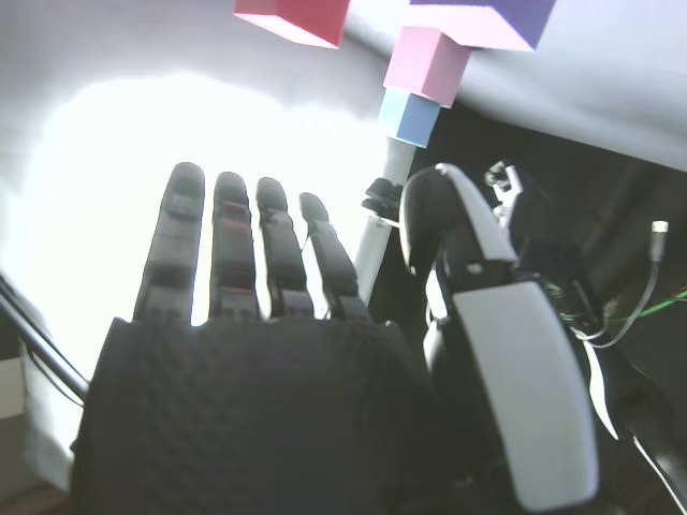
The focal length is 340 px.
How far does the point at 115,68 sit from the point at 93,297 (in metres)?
0.28

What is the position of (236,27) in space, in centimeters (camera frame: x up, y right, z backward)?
(31.7, -13.8, -42.0)

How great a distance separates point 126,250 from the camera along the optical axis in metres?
0.45

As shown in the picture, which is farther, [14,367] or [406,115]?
[14,367]

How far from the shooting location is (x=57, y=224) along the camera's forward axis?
377 millimetres

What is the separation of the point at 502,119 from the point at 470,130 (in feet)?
0.31

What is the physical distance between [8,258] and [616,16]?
0.59m

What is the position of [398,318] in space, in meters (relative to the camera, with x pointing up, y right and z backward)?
(-0.122, 0.157, -1.009)

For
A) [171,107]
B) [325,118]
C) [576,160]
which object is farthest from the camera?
[576,160]

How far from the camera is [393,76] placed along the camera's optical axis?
412 mm

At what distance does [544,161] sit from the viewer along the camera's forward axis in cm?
86.6

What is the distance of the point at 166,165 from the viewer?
0.44 metres

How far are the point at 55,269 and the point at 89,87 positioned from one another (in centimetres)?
21.4

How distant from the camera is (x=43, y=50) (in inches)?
11.84

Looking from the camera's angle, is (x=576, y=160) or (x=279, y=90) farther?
(x=576, y=160)

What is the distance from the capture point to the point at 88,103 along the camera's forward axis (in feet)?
1.14

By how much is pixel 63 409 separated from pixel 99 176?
0.34 m

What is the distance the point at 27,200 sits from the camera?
34.4cm

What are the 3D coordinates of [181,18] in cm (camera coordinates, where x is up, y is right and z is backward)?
(29.5, -18.6, -37.3)

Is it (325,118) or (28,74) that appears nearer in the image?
(28,74)

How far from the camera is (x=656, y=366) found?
2.588 feet

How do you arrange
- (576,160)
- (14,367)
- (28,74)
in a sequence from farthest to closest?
1. (14,367)
2. (576,160)
3. (28,74)

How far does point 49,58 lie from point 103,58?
1.92 inches
